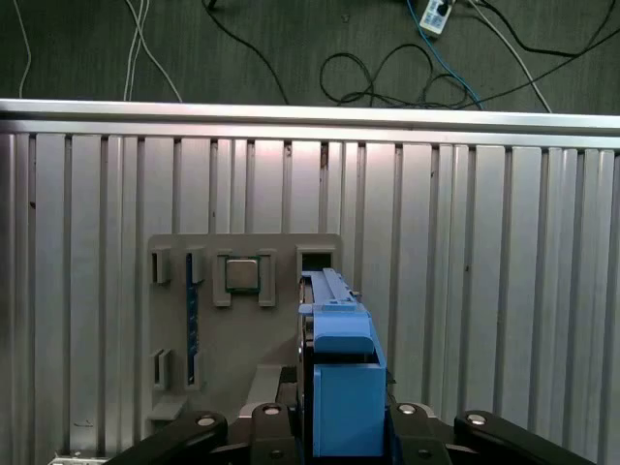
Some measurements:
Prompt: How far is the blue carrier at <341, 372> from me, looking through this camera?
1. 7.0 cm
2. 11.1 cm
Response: 2

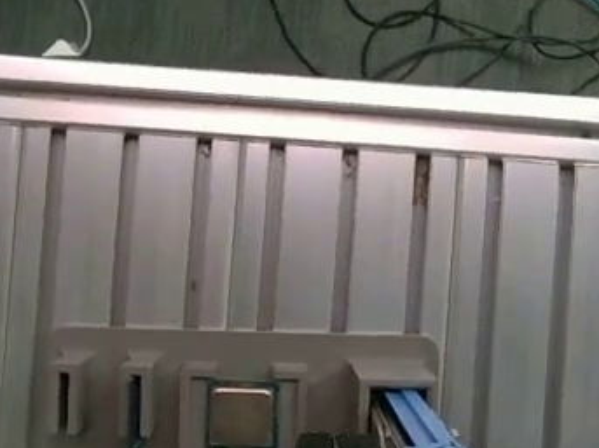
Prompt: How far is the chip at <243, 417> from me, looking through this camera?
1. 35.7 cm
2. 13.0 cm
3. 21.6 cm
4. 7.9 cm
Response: 1

